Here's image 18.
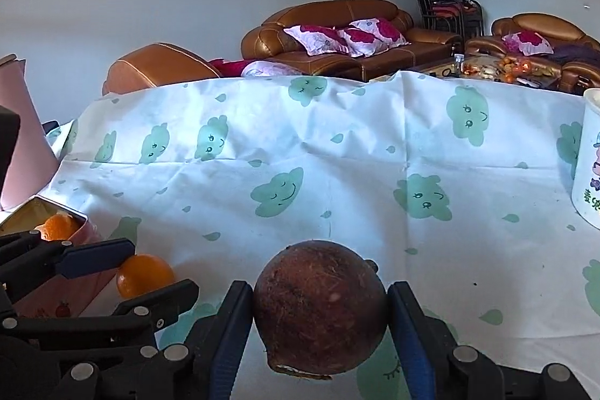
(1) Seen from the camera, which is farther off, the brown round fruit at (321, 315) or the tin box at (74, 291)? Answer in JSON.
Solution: {"result": "tin box"}
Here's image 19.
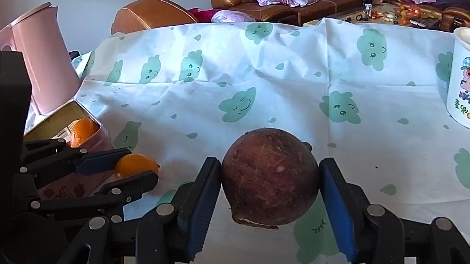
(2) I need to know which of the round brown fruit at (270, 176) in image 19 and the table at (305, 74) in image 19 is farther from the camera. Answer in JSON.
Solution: {"result": "table"}
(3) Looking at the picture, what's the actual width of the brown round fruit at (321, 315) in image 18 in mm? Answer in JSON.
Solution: {"result_mm": 46}
